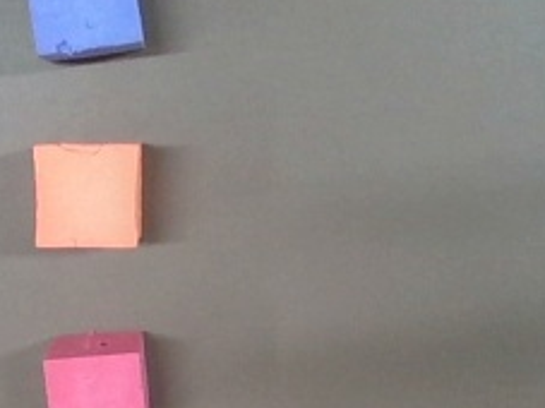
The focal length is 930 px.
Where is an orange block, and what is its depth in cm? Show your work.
Location: (82, 178)
Endpoints: (37, 195), (140, 195)
Size in the image = 140 - 37 = 103 px
Real size ≈ 6.2 cm
Distance from the camera = focal length · real size / size in the image = 930 · 6.2 / 103 = 56.0 cm
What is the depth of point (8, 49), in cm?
58.5
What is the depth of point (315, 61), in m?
0.582
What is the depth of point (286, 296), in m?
0.617
